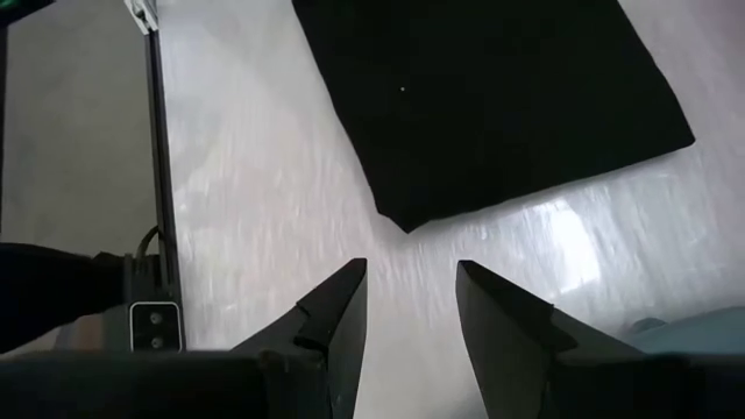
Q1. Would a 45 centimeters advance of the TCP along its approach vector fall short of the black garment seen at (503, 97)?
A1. No

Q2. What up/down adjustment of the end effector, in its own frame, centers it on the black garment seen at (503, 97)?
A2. 3.7 centimeters up

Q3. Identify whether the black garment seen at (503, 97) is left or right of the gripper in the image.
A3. right

